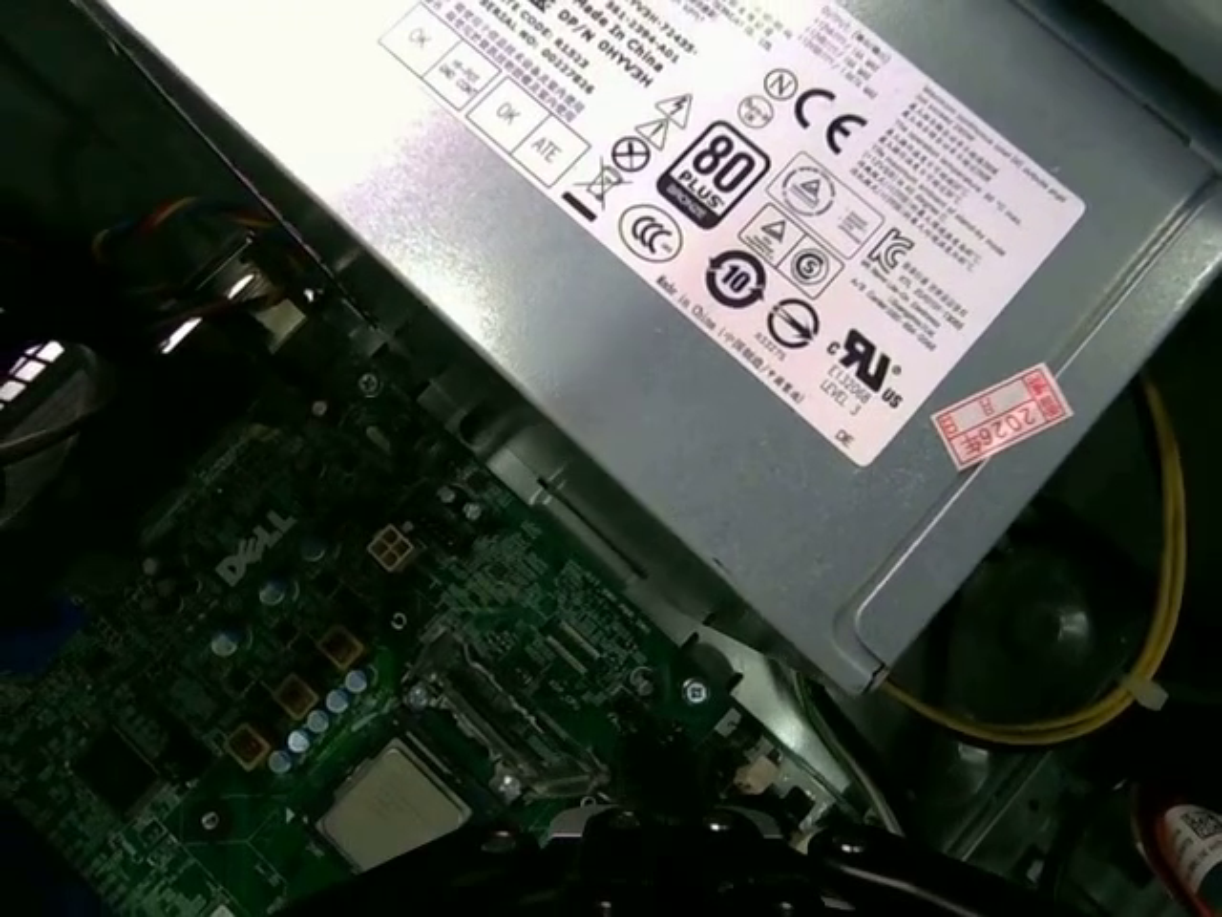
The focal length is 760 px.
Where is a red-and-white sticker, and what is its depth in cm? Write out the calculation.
Position in the image: (990, 421)
Opposite edges: (945, 444), (1058, 388)
Span in pixels = sqrt((1058 - 945)^2 + (444 - 388)^2) = 126 px
True span ≈ 1.5 cm
Depth = focal length * true span / span in pixels = 760 * 1.5 / 126 = 9.0 cm
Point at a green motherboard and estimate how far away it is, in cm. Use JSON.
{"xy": [340, 631], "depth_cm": 21.3}
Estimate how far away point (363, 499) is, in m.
0.23
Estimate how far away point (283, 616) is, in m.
0.22
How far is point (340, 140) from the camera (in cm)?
8.9
